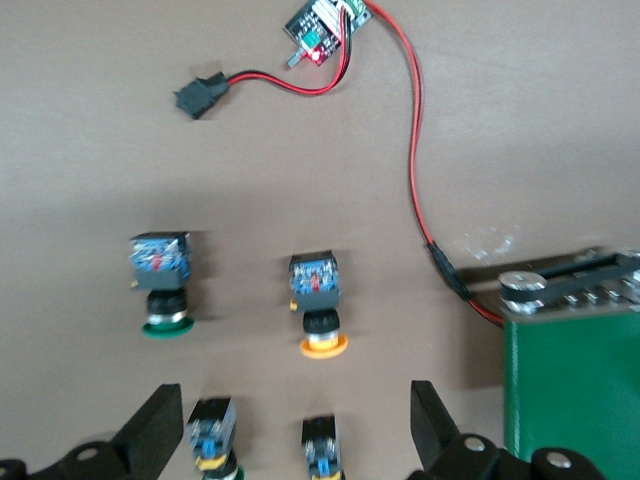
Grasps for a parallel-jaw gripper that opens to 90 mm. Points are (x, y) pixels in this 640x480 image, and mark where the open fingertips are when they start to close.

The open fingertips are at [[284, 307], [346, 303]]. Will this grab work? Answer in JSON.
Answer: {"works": true}

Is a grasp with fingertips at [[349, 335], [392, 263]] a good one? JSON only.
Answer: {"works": false, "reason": "finger_hits_object"}

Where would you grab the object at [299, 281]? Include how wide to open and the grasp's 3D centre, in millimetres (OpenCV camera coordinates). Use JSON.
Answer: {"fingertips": [[279, 304], [350, 295]], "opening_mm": 58, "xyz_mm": [-7, 45, 315]}

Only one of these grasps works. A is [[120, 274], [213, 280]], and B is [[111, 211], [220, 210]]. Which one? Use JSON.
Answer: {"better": "A", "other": "misses"}

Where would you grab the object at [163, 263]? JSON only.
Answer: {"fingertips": [[127, 252], [206, 257]]}

